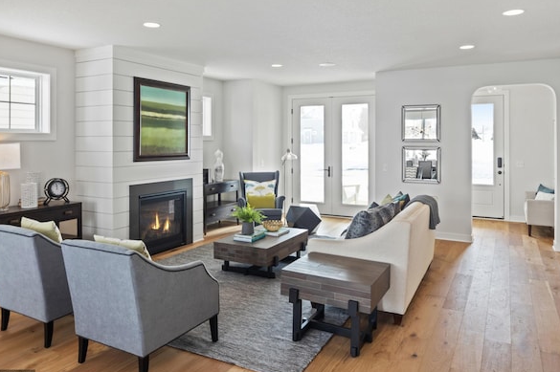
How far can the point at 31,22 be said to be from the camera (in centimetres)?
388

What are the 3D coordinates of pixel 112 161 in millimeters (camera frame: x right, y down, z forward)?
(-1921, -286, 4800)

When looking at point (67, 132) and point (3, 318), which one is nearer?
point (3, 318)

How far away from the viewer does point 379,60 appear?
225 inches

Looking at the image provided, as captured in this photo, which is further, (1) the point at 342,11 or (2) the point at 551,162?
(2) the point at 551,162

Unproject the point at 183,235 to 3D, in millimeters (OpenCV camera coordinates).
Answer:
(-1353, 696, 5867)

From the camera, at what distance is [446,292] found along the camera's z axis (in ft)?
13.3

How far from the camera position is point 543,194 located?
6.62 metres

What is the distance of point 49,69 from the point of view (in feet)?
15.6

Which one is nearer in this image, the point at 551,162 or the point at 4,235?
the point at 4,235

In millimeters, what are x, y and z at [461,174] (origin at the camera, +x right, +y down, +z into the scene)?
(2649, -168, 6107)

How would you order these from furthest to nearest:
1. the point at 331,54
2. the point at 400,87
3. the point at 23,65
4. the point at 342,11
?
the point at 400,87 → the point at 331,54 → the point at 23,65 → the point at 342,11

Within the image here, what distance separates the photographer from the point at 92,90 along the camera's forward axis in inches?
193

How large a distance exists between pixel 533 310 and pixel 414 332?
1220 millimetres

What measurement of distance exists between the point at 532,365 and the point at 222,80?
640 cm

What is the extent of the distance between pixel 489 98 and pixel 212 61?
17.1 ft

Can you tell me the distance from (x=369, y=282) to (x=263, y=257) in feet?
5.24

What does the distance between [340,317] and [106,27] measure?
3449 millimetres

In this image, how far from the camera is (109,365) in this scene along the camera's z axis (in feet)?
8.73

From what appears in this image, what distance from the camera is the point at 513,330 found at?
3183 millimetres

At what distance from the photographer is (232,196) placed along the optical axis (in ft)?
25.2

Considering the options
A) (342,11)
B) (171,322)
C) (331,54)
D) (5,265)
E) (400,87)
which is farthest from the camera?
(400,87)

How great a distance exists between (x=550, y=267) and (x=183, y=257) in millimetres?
4324
